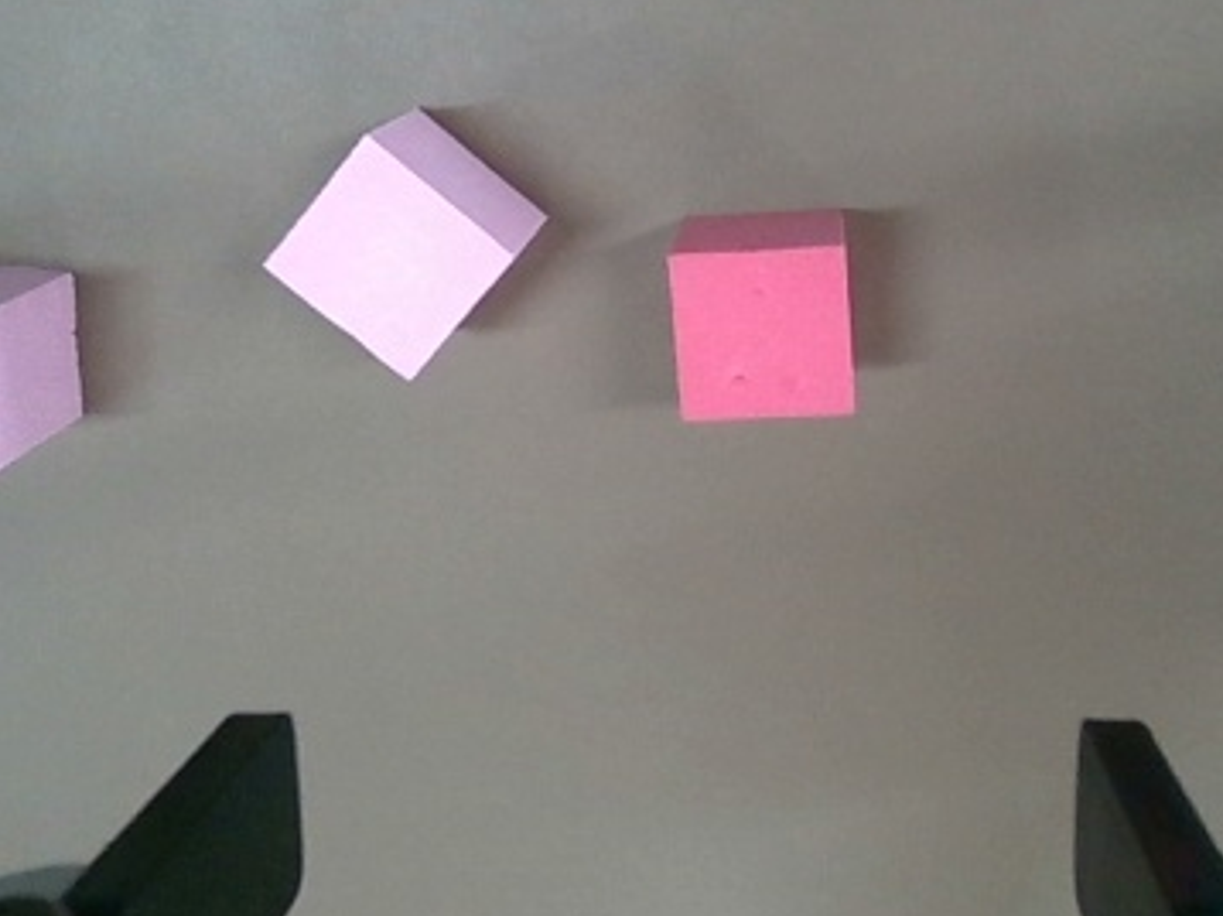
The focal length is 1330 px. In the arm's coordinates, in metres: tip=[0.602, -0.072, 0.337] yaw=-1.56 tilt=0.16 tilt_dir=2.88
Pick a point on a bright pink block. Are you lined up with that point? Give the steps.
Bright pink block: pixel (763, 278)
Spot straight below the gripper: (774, 279)
Offset right in the picture ≈ -0.004 m
Offset up in the picture ≈ 0.001 m
Picture right, in the arm's axes = (cos(yaw), sin(yaw)) = (cos(-1.56), sin(-1.56)) = (0.011, -1.000)
Picture up, in the arm's axes = (-sin(yaw), cos(yaw)) = (1.000, 0.011)
Move = offset right · picture right + offset up · picture up = -0.004 · (0.011, -1.000) + 0.001 · (1.000, 0.011) = (0.001, 0.004) m
New position = tip + move = (0.602, -0.072) + (0.001, 0.004) = (0.603, -0.068) m
Length of the move = √(0.001² + 0.004²) = 0.004 m
Lined up (within 0.02 m)? 0.004 < 0.02, so yes
